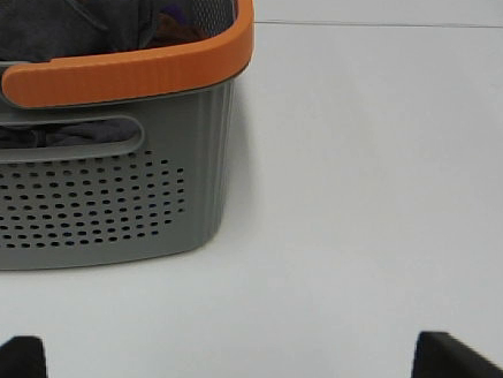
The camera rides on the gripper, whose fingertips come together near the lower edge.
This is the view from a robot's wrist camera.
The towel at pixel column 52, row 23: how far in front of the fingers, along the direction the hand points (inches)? 15.9 inches or so.
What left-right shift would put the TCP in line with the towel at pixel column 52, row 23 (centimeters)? Just about 14.0 centimeters to the left.
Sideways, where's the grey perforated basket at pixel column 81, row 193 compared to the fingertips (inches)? 3.7 inches to the left, approximately.
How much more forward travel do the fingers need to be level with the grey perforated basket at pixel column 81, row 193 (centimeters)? 25.6 centimeters or so.
